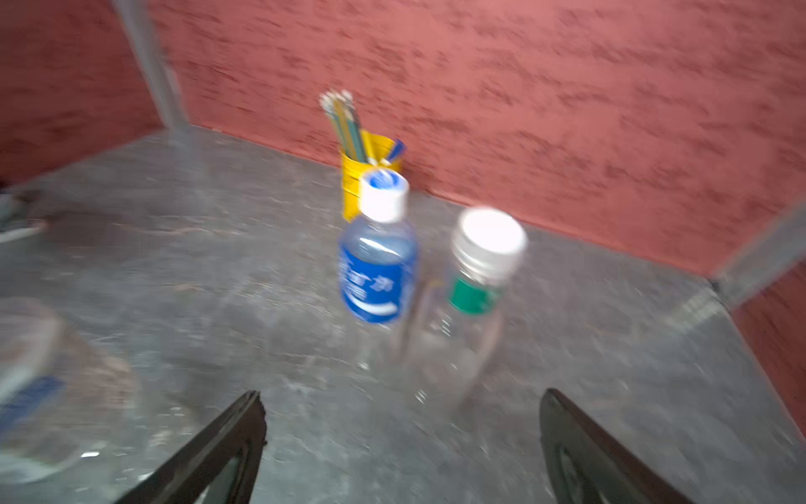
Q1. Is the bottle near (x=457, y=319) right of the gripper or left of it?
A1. right

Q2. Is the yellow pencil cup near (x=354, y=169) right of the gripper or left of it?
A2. left

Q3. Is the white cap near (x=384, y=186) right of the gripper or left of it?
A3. left

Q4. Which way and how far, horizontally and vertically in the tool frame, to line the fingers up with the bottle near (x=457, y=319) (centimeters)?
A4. right 4.1 and down 4.5

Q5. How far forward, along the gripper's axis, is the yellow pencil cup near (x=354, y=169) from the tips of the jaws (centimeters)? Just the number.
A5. 34.4

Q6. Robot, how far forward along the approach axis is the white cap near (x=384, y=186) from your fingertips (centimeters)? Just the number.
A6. 11.8

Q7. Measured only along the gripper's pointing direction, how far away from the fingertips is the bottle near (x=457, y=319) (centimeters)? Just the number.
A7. 9.7

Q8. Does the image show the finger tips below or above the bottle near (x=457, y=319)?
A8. below

